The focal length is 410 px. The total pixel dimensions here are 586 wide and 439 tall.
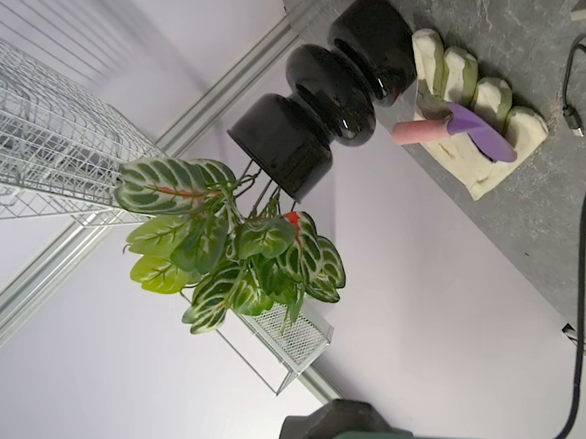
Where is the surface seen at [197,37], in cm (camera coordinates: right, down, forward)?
(-12.5, -24.2, 66.6)

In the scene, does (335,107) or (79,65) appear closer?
(335,107)

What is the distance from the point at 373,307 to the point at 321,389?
161mm

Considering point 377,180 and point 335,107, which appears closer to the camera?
point 335,107

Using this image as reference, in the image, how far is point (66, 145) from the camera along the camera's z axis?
39.4cm

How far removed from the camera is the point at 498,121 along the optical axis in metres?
0.317

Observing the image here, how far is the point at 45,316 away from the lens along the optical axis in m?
0.839

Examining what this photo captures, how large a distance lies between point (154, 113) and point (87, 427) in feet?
1.693

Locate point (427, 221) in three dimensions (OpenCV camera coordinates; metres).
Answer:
(0.242, 0.002, 0.705)

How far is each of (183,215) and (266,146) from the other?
0.090 m

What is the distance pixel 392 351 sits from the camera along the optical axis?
71.2 centimetres

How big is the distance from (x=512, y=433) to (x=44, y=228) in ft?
2.782

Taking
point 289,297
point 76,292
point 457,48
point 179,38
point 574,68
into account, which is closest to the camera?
point 574,68

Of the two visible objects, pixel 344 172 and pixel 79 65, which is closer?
pixel 79 65

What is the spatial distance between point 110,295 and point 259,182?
51.6 cm

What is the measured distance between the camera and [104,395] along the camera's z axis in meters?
0.814

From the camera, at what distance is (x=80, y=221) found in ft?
2.598

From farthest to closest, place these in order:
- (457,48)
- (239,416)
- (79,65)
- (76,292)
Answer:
(76,292) → (239,416) → (79,65) → (457,48)

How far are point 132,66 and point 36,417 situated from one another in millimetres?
589

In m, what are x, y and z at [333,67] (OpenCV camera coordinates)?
(0.041, -0.127, 0.382)

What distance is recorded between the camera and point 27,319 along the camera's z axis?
841mm

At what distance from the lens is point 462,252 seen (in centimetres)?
69.3

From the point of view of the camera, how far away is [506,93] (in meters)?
0.291
